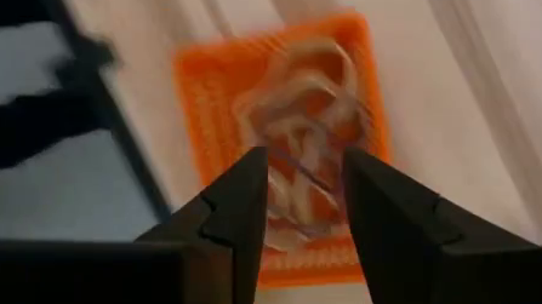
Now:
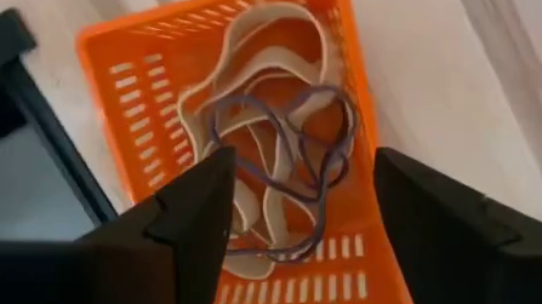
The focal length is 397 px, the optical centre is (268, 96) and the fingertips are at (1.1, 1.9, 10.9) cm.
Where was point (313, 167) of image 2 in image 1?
[334, 163]
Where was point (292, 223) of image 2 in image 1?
[315, 207]
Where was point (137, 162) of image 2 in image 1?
[205, 156]
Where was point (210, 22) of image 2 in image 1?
[266, 52]
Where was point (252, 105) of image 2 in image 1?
[294, 115]
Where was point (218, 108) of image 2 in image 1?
[270, 116]
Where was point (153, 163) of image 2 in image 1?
[216, 157]
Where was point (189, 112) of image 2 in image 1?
[245, 118]
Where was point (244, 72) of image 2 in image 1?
[290, 89]
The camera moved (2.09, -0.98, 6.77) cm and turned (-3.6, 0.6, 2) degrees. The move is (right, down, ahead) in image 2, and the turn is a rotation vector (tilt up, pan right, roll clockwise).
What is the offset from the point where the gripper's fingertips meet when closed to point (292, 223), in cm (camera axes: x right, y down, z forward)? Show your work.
Match in image 1: (315, 207)
Lens distortion: small
Without the rotation = (315, 207) rotated by (3.6, -0.6, -2) degrees = (313, 179)
Shift in y = 179 - 223 = -44 px
Pixels from centre = 179 - 96 = 83 px
Depth = (focal length * move down - pixels from centre * move ahead) / shift = (397 * (-0.98) - 83 * 6.77) / (-44) = (-389.06 - 561.91) / (-44) = -950.97 / (-44) = 21.6 cm
Right of the camera = (x - centre x) * depth / focal length = (292 - 268) * 21.6 / 397 = 1.3 cm
Down from the camera = (y - centre y) * depth / focal length = (223 - 96) * 21.6 / 397 = 6.9 cm
From the fingertips = (right, down, depth) - fingertips = (1.3, 6.9, 21.6) - (1.1, 1.9, 10.9) = (0.2, 5.0, 10.7) cm
Would closing now pinch that exact spot? no
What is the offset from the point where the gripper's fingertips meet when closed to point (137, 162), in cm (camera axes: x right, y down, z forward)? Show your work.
Match in image 1: (205, 156)
Lens distortion: small
Without the rotation = (205, 156) rotated by (3.6, -0.6, -2) degrees = (203, 133)
Shift in x = 203 - 137 = 66 px
Pixels from centre = 203 - 268 = -65 px
Depth = (focal length * move right - pixels from centre * move ahead) / shift = (397 * 2.09 - (-65) * 6.77) / 66 = (829.73 - (-440.05)) / 66 = 1269.78 / 66 = 19.2 cm
Right of the camera = (x - centre x) * depth / focal length = (137 - 268) * 19.2 / 397 = -6.3 cm
Down from the camera = (y - centre y) * depth / focal length = (162 - 96) * 19.2 / 397 = 3.2 cm
From the fingertips = (right, down, depth) - fingertips = (-6.3, 3.2, 19.2) - (1.1, 1.9, 10.9) = (-7.4, 1.3, 8.3) cm
Would closing now pinch that exact spot? no
